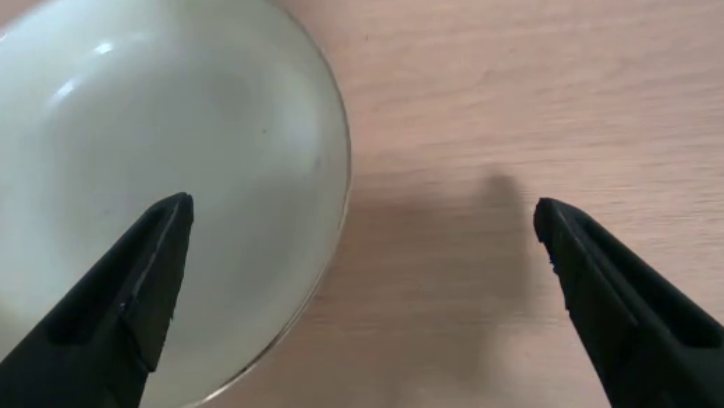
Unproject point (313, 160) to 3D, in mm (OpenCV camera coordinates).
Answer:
(-17, -15, 158)

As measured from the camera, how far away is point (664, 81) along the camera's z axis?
0.17 meters

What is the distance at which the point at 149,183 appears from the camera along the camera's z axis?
0.17 meters

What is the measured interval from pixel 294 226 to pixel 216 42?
0.258 ft

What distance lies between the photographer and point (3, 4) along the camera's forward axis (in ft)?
0.70

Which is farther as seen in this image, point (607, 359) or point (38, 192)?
point (38, 192)

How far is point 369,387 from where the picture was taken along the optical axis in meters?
0.14

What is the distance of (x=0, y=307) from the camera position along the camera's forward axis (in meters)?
0.15

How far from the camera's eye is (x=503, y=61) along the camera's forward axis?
0.582ft

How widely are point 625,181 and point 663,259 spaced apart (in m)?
0.03

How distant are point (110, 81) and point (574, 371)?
19.7 cm

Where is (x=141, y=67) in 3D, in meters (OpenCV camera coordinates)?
(-0.089, -0.055, 0.177)

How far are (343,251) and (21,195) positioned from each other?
0.13 m

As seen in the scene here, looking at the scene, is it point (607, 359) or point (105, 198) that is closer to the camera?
point (607, 359)

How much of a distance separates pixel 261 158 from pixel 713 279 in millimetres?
153

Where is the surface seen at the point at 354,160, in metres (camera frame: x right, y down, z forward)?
(-0.003, -0.016, 0.170)

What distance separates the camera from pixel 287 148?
163 millimetres

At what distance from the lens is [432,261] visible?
0.509 ft

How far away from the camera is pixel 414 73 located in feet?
0.59

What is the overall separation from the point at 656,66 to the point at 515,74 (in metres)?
0.05

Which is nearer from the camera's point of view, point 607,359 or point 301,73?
point 607,359
